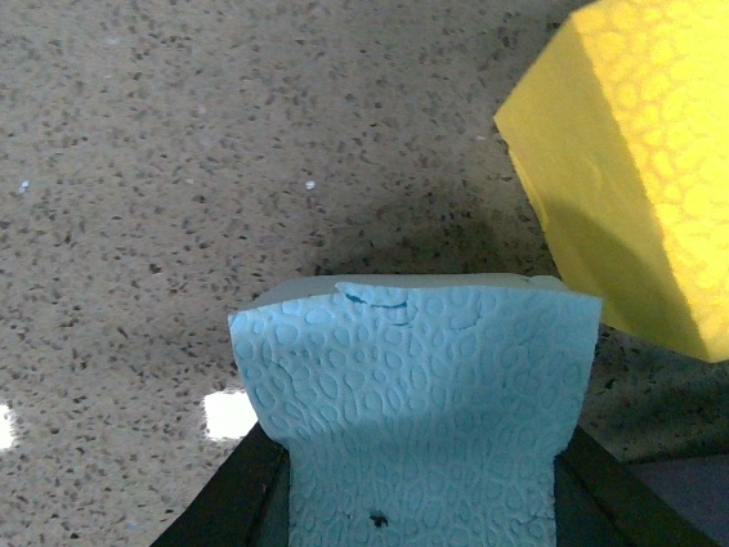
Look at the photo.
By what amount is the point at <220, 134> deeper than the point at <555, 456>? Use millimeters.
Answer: 62 millimetres
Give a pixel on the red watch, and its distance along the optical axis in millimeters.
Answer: can't see any red watch
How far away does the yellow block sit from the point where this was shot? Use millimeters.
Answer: 75 millimetres
